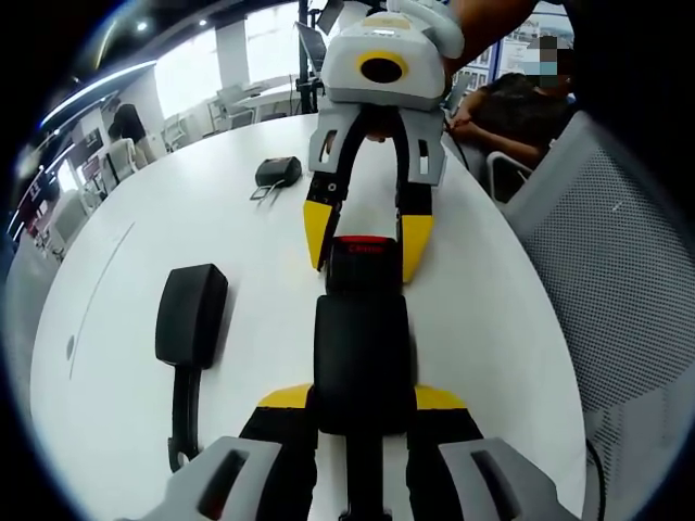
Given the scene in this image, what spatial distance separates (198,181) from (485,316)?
438 millimetres

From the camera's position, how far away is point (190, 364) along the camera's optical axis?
0.360 feet

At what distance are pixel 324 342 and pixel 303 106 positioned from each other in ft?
3.279

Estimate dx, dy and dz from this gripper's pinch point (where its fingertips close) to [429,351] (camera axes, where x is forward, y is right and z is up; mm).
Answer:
(18, 41, 13)

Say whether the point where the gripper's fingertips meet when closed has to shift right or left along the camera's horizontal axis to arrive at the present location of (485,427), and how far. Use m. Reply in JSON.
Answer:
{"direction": "right", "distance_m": 0.074}

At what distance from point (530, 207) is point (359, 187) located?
0.639 ft

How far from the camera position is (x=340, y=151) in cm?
14.2

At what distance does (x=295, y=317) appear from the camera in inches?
5.87

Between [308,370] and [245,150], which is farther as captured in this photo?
[245,150]

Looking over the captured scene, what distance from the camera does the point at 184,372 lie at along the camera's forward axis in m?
0.114

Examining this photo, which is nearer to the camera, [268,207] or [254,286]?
[254,286]

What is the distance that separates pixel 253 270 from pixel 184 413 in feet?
0.412

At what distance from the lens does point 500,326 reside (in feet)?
0.459

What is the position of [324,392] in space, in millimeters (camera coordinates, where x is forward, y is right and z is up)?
(95, -15, -53)

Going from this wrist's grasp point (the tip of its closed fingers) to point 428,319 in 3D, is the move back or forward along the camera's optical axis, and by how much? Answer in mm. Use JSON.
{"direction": "forward", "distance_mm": 31}

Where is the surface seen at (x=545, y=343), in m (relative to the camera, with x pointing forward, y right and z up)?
(0.127, 0.145, -0.051)

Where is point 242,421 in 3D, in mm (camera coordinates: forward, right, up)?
(106, -70, -87)

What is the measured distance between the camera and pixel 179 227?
22.0 cm

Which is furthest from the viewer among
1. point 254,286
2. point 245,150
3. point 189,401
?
point 245,150

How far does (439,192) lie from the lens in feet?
0.782

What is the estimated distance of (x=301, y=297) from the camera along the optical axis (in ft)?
0.519

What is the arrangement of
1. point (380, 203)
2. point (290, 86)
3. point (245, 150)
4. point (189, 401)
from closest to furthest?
point (189, 401)
point (380, 203)
point (245, 150)
point (290, 86)

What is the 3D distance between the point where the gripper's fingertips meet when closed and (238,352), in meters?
0.086

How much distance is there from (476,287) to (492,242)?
62mm

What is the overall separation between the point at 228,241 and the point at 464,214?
9.47 inches

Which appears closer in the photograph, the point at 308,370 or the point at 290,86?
the point at 308,370

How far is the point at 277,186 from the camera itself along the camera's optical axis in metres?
0.246
